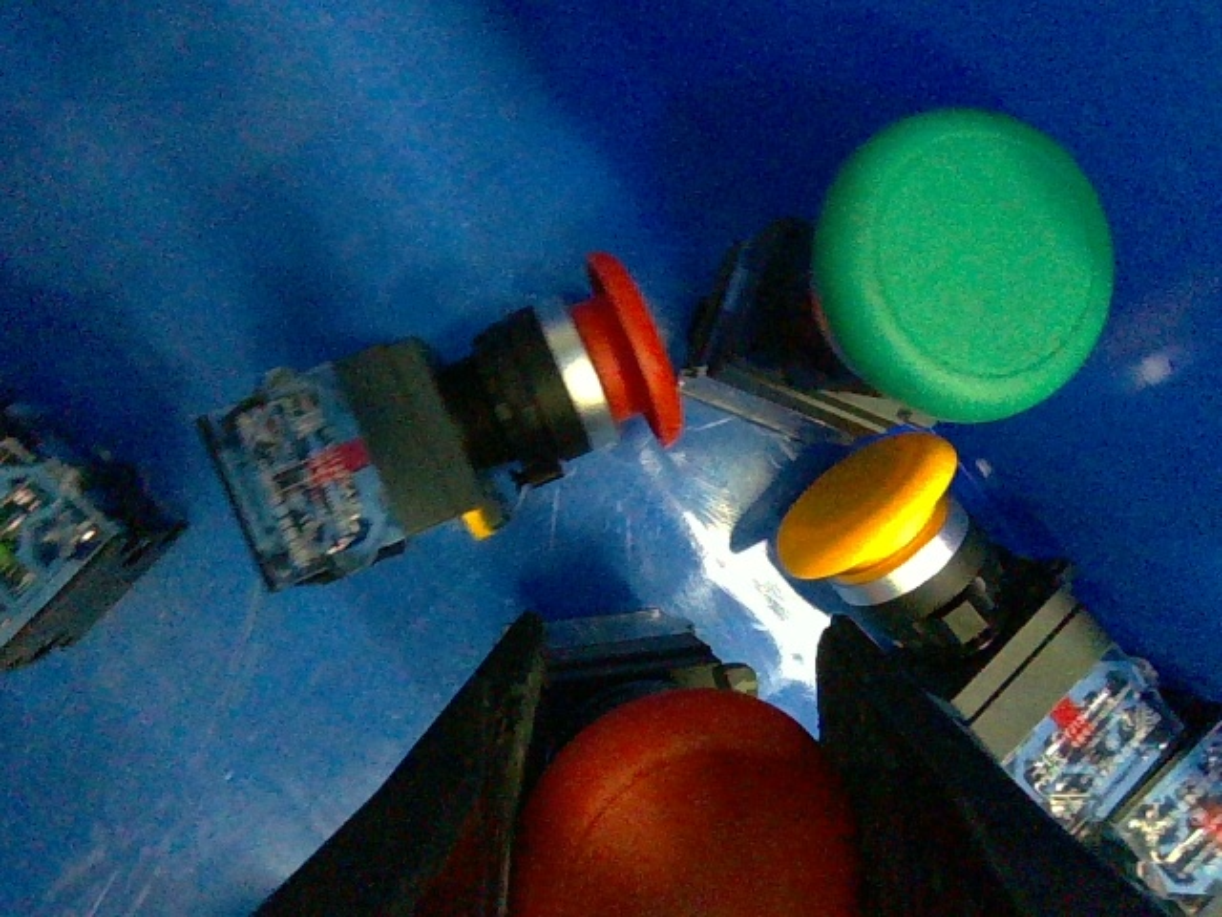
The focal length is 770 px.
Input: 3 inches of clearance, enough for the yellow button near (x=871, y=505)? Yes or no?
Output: Yes
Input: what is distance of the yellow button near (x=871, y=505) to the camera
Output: About 13.3 centimetres
